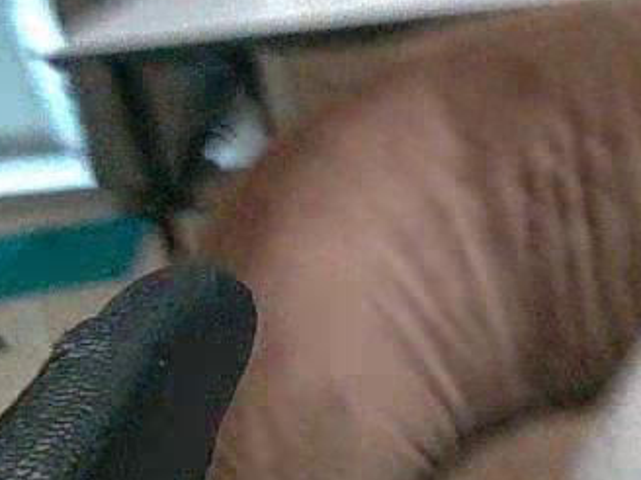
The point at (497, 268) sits 69.3 centimetres from the camera.
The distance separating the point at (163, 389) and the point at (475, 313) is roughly 63.7 centimetres.
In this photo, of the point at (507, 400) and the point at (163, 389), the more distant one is the point at (507, 400).
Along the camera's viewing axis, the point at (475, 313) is 69.2 centimetres out.
